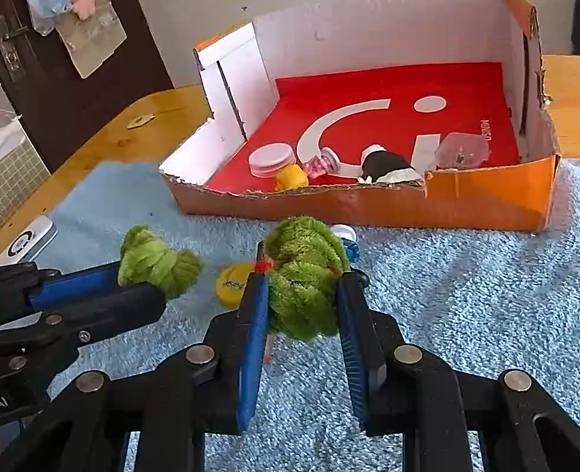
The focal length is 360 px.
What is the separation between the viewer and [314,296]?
115mm

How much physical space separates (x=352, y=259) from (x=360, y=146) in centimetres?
12.6

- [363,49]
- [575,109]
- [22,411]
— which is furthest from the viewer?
[363,49]

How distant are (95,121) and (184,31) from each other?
23.07 inches

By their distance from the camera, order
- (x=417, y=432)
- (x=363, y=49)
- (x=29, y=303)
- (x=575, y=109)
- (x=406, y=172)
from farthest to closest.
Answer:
(x=363, y=49) > (x=575, y=109) > (x=406, y=172) > (x=29, y=303) > (x=417, y=432)

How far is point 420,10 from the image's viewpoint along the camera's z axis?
0.937ft

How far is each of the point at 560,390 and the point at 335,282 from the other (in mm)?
119

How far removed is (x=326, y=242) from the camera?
5.00 inches

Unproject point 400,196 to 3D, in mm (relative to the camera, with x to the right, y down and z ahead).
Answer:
(60, -20, 190)

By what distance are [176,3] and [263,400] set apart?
1675 mm

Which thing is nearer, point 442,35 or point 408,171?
point 408,171

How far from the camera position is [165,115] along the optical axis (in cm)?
54.4

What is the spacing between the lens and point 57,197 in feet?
1.466

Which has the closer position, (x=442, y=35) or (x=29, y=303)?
(x=29, y=303)

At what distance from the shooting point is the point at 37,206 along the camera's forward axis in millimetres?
457

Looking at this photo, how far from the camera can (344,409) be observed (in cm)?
15.4

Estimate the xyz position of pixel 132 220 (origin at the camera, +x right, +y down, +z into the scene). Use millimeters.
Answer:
(-150, -12, 326)

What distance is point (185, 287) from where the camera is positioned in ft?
0.508

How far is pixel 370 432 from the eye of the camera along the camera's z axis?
72mm

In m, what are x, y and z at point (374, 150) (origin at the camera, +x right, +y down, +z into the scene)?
(0.061, -0.060, 0.251)

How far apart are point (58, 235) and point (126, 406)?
36.5 cm

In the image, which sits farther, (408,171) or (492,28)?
(492,28)

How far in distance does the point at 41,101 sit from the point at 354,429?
1411mm
